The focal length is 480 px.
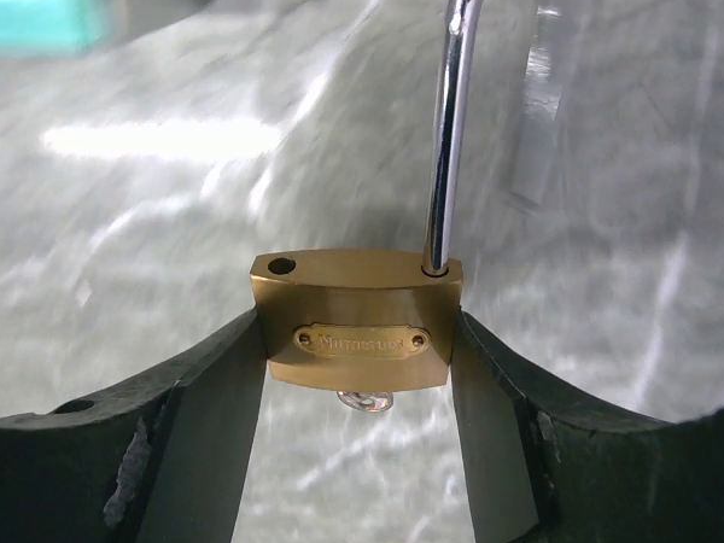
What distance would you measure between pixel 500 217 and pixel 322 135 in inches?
2.46

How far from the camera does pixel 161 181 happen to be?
157mm

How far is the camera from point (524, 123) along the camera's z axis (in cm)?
13.4

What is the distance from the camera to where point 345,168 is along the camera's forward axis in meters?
0.148

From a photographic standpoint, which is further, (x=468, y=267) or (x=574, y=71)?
(x=468, y=267)

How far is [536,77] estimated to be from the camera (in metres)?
0.126

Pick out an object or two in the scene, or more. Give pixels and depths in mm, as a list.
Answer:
- brass padlock (342, 292): 124 mm

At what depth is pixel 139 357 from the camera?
0.697 ft

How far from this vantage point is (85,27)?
84mm

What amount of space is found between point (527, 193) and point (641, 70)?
44 mm

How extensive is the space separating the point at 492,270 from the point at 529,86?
6.4 cm

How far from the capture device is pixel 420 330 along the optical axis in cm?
13.2

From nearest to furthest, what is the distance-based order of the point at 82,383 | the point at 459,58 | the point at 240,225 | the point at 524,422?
1. the point at 524,422
2. the point at 459,58
3. the point at 240,225
4. the point at 82,383

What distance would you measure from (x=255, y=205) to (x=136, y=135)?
4.1 cm

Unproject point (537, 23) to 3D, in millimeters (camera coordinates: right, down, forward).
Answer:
(45, -64, 118)

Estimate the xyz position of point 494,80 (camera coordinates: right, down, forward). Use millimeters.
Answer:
(36, -52, 128)

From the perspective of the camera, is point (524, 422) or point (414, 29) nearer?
point (524, 422)

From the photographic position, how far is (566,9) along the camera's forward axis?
116 mm
